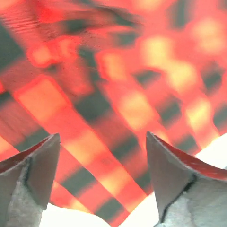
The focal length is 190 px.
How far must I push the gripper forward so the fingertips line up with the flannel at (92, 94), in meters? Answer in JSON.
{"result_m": 0.075}
